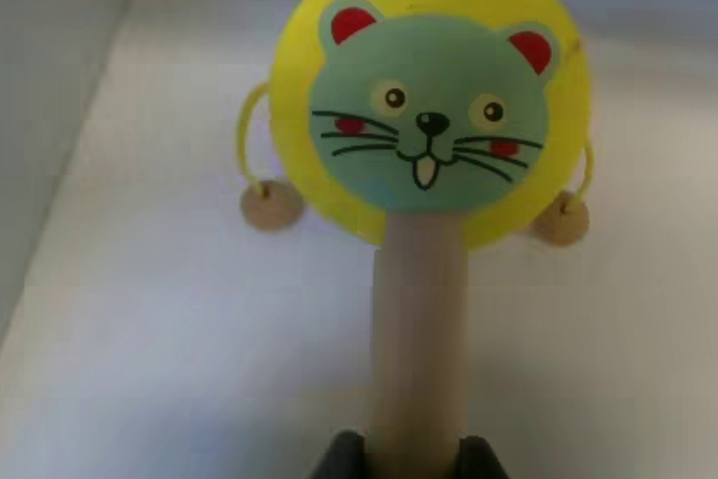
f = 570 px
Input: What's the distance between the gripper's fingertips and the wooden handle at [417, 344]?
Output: 20 mm
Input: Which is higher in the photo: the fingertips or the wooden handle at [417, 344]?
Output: the wooden handle at [417, 344]
